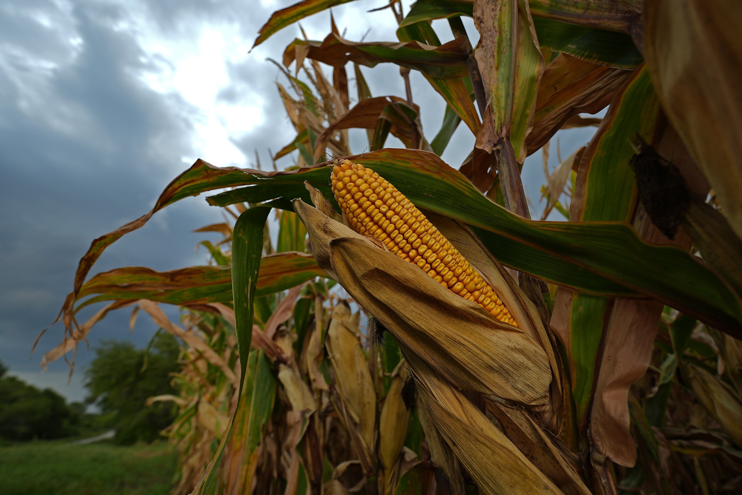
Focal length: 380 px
d(the dried husk located at [431, 315], the green corn leaf located at [197, 283]) - 10.8 inches.
